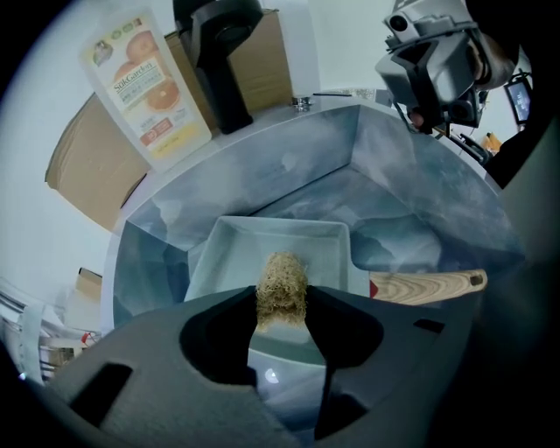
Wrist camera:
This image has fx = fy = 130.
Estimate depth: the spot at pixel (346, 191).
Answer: 9.3 in
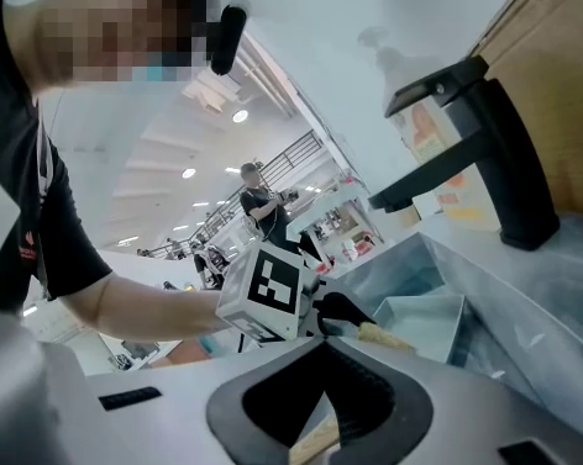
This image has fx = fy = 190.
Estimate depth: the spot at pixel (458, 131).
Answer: 4.6 in
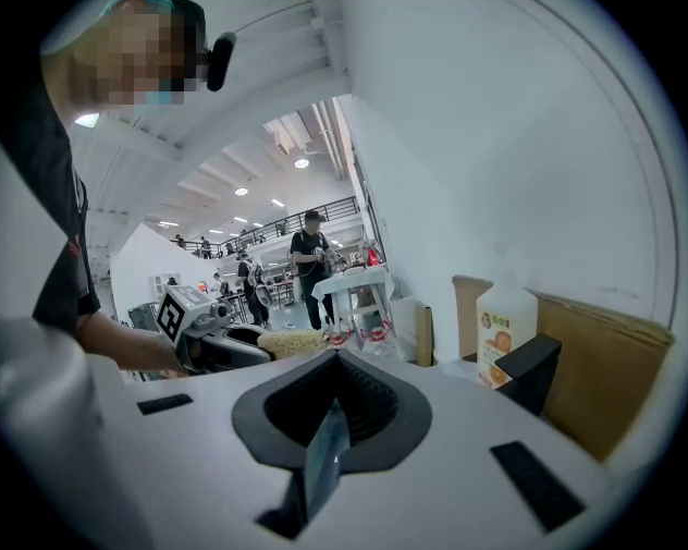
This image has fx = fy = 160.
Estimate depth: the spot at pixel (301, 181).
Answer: 231.7 in
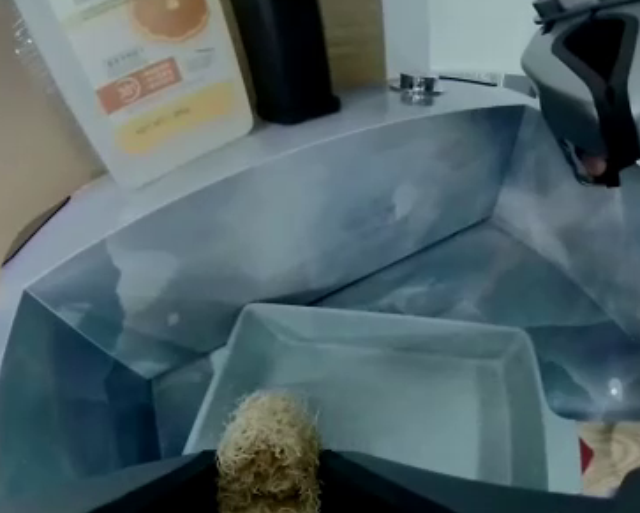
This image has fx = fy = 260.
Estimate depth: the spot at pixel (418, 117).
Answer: 6.9 in
